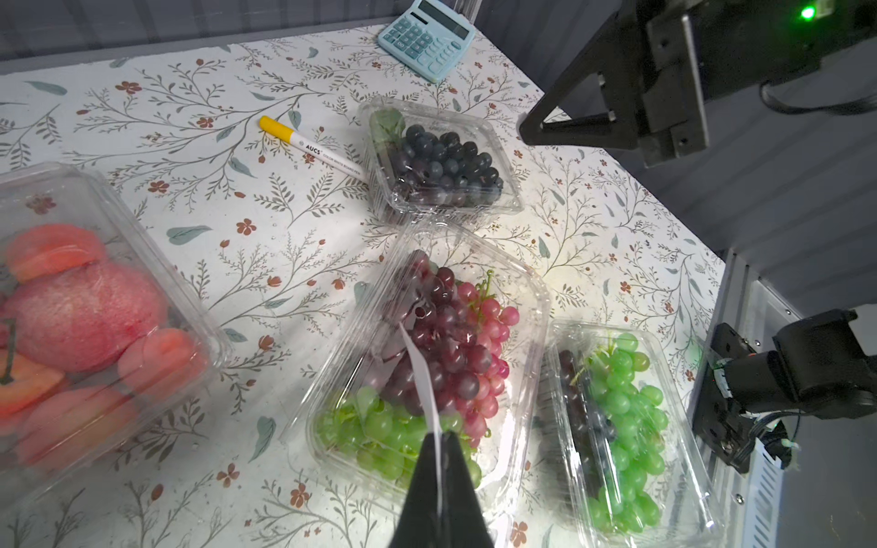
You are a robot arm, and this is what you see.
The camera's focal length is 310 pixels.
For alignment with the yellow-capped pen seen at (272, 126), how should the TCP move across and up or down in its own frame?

7.3 in to the left, then 2.8 in up

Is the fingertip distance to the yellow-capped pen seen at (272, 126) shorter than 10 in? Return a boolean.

false

